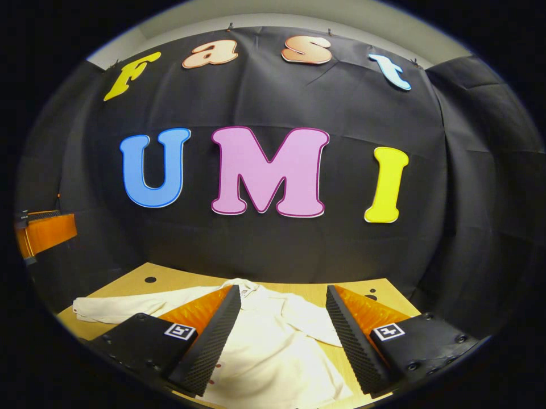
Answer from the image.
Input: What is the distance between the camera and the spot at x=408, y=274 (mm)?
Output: 645 millimeters
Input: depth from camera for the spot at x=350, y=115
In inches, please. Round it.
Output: 21 inches
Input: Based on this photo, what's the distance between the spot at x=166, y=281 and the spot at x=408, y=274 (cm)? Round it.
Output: 109 centimeters
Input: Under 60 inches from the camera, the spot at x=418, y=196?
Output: yes
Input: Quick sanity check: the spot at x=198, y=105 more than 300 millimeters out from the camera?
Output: yes
